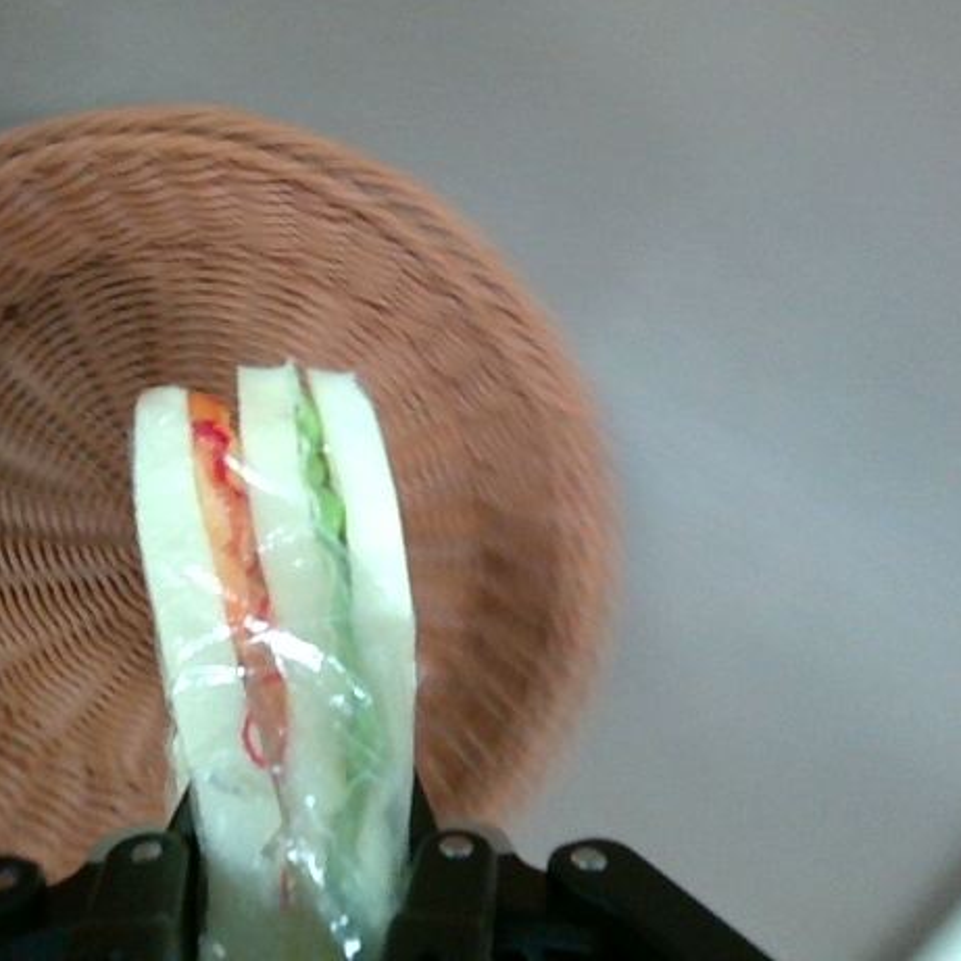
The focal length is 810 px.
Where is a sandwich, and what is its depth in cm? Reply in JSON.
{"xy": [267, 511], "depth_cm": 13.0}
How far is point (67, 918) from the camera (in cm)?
9.9
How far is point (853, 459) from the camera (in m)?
0.322
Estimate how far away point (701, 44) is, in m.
0.297
